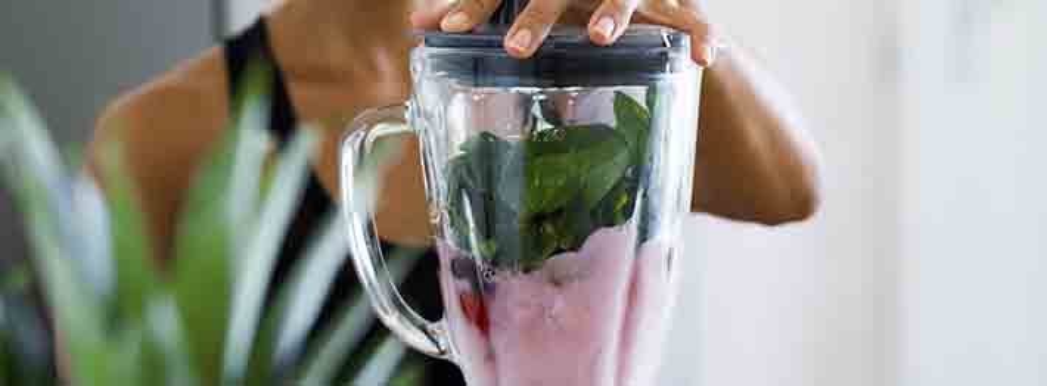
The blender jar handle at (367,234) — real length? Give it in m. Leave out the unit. 0.121
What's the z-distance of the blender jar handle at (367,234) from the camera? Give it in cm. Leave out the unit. 101.8
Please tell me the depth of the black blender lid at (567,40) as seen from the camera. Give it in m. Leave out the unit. 0.948
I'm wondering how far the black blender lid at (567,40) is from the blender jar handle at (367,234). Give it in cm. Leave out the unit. 15.7
